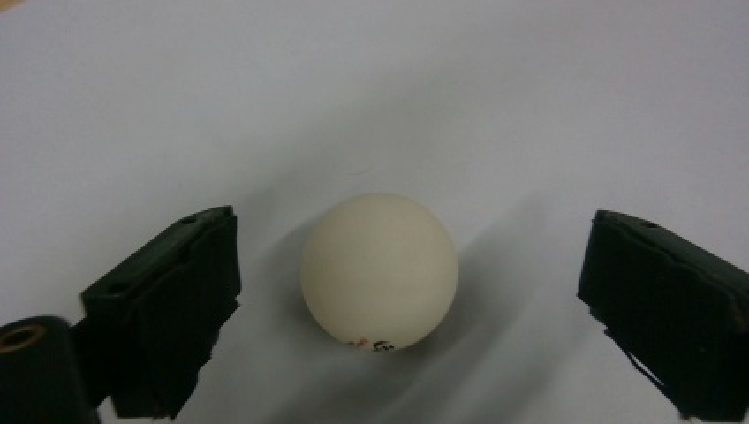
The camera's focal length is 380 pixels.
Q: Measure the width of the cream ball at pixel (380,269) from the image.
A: 0.037 meters
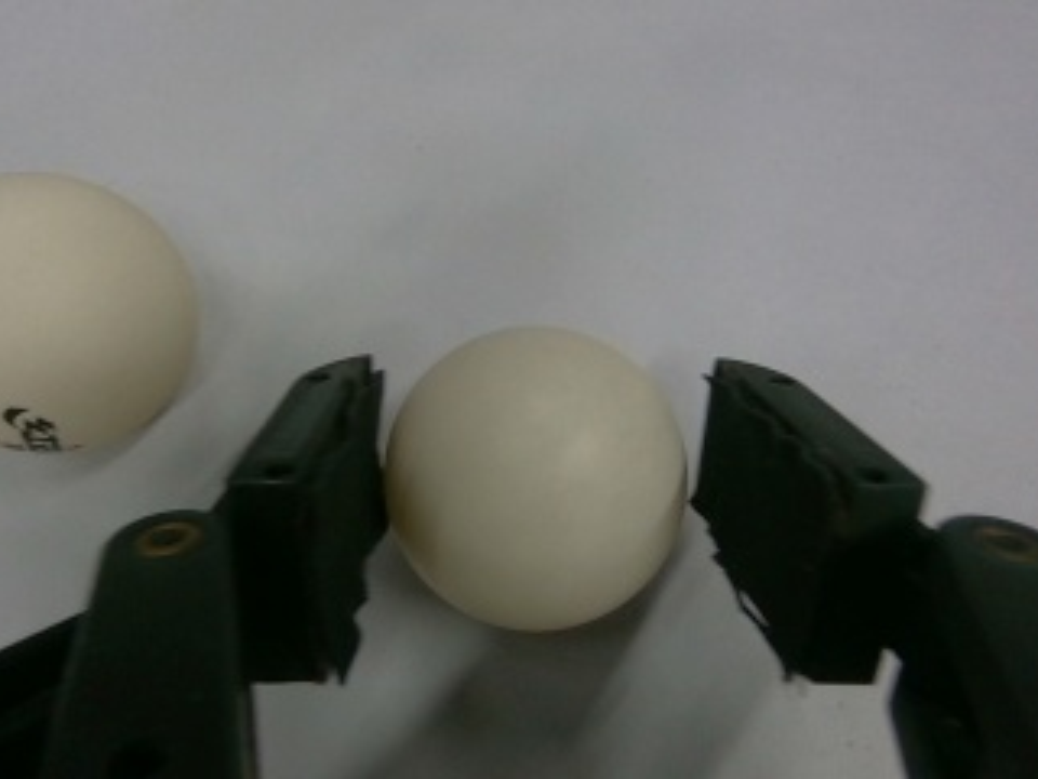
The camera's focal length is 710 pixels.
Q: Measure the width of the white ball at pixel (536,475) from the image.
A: 0.036 meters
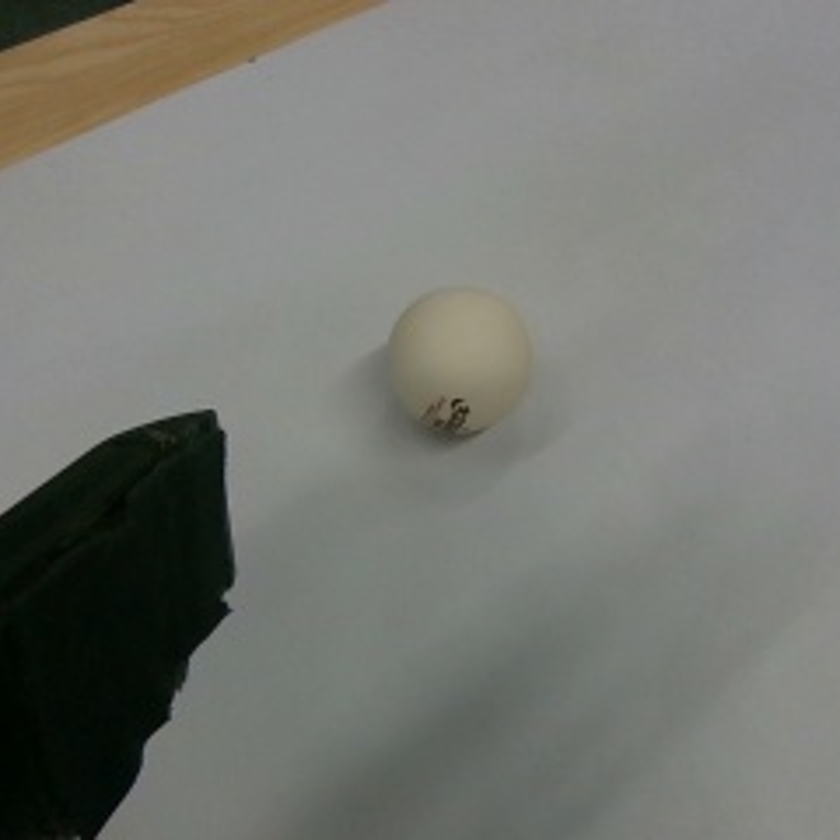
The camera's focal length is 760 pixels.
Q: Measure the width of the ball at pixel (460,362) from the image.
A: 0.038 meters
